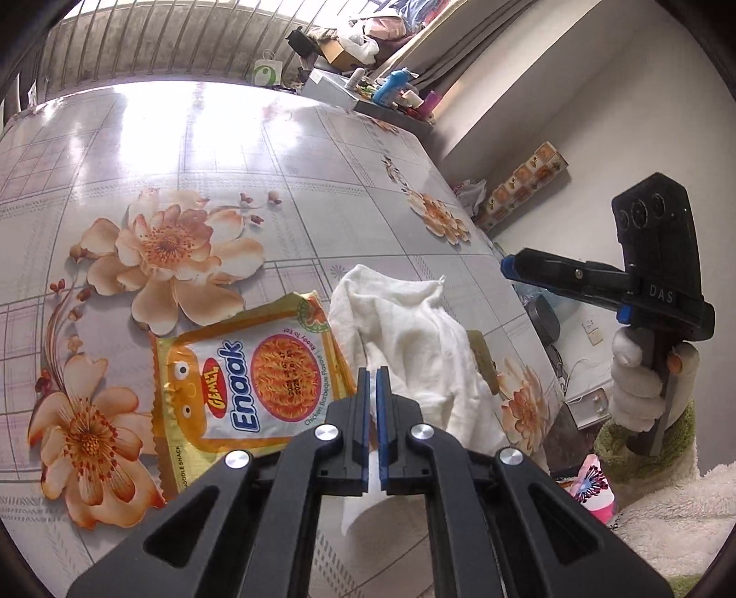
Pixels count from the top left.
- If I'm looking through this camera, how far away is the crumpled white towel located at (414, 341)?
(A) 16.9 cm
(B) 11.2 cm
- A
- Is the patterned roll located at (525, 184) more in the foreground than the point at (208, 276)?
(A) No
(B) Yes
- A
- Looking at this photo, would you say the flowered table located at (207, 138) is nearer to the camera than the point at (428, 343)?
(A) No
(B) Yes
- A
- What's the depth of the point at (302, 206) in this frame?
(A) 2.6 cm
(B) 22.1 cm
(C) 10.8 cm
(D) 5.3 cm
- B
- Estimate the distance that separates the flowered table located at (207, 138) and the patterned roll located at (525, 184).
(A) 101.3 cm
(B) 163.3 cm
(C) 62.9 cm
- B
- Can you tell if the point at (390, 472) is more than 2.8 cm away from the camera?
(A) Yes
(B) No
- A
